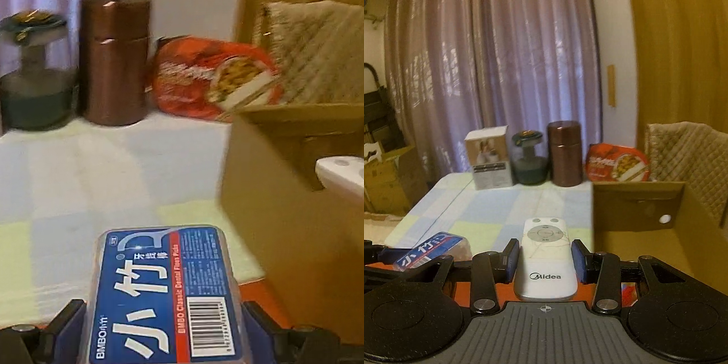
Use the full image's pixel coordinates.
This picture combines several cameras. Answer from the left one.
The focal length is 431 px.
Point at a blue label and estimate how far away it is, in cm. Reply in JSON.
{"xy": [168, 299], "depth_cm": 14.1}
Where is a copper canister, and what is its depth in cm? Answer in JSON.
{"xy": [116, 58], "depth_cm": 58.3}
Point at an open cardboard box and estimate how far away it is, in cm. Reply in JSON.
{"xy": [292, 184], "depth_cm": 34.8}
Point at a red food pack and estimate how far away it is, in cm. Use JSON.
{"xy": [217, 78], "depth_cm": 65.0}
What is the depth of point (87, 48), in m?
0.58
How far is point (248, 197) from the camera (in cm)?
43.0
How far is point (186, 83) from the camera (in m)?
0.66
